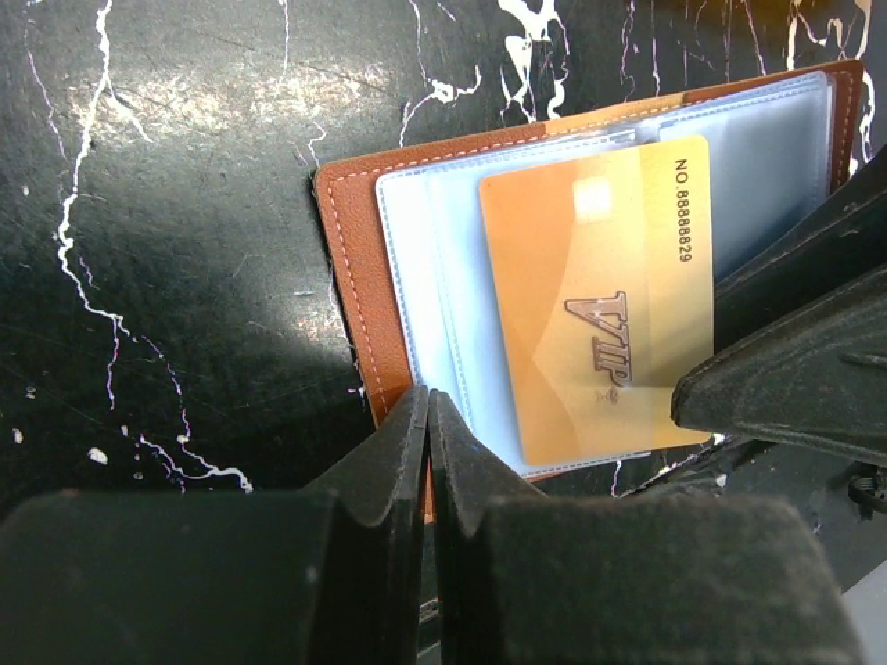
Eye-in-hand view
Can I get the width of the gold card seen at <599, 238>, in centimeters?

Just about 5.4 cm.

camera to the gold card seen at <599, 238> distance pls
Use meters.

The camera is 0.135 m from the gold card seen at <599, 238>.

